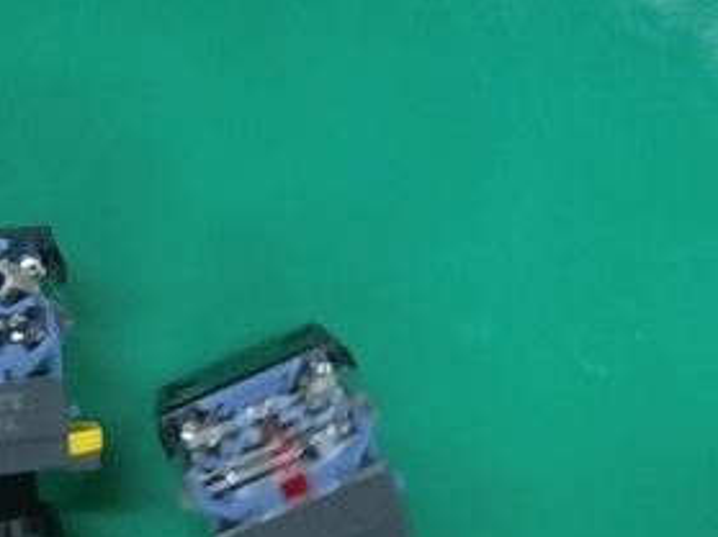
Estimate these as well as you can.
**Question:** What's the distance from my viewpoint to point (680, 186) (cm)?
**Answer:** Around 25.5 centimetres.

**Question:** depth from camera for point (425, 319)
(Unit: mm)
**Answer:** Around 241 millimetres.

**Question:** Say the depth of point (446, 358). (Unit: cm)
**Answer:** Around 24.2 centimetres.

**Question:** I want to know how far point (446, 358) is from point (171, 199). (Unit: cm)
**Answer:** Around 6.4 centimetres.

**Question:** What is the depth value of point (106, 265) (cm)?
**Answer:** Around 22.5 centimetres.

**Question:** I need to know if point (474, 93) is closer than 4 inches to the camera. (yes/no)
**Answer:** No.

